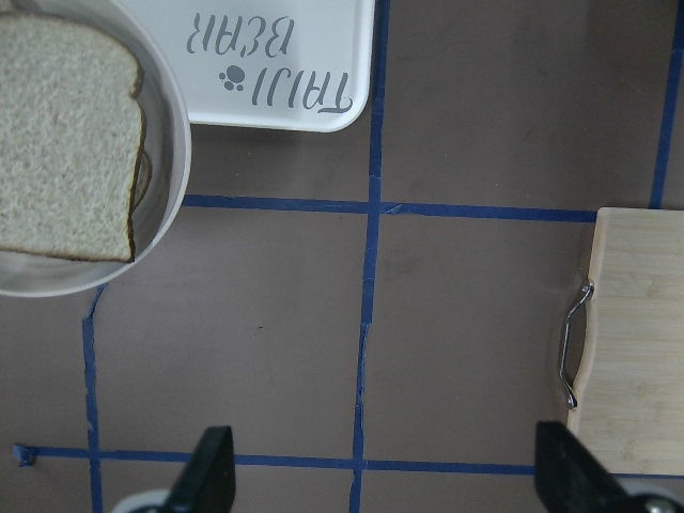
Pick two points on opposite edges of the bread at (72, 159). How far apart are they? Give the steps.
Actual span ~ 12.3 cm
Opposite edges: (72, 21), (72, 259)
Span in the image = 259 - 21 = 238 px
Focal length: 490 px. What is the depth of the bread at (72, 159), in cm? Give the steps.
Depth = focal length * actual span / span in the image = 490 * 12.3 / 238 = 25.3 cm
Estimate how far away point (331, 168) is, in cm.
40.9
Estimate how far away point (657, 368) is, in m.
0.42
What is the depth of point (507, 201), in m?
0.41
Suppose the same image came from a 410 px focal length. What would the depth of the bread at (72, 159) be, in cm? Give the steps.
Depth = focal length * actual span / span in the image = 410 * 12.3 / 238 = 21.2 cm
